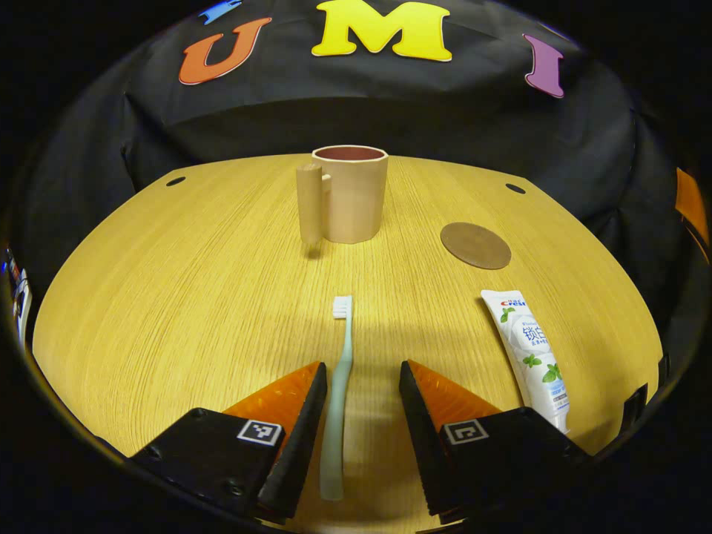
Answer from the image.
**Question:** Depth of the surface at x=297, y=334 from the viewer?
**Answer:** About 0.17 m

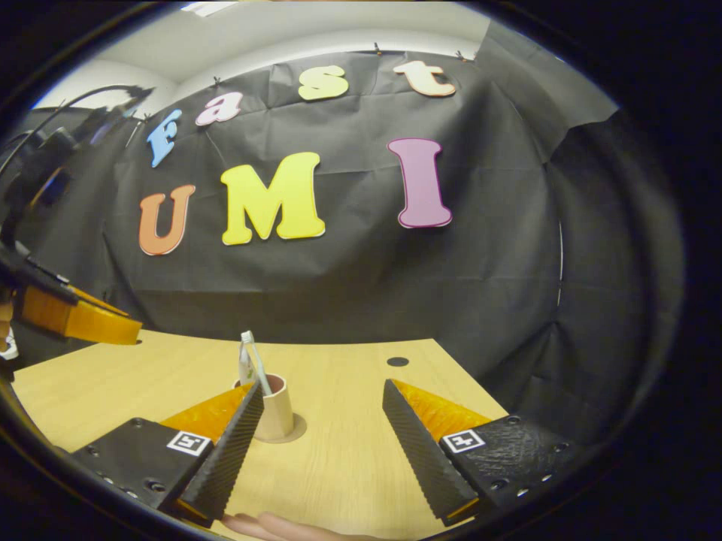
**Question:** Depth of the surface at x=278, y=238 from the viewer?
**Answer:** About 0.71 m

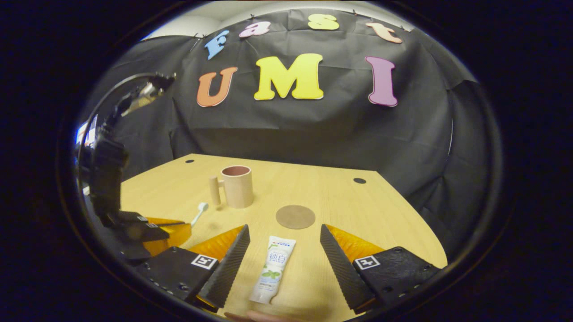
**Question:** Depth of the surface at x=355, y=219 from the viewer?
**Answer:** About 0.32 m

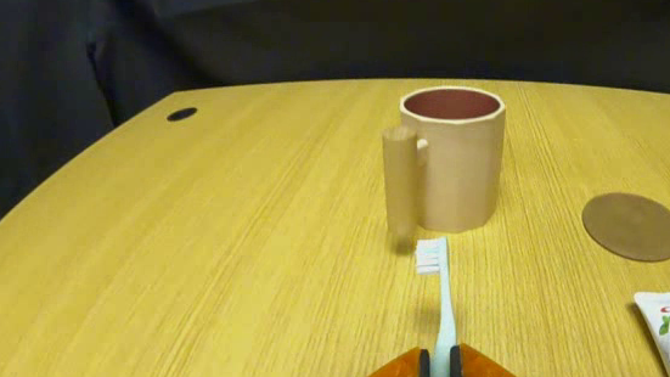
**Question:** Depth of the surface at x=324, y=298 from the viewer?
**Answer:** About 0.24 m

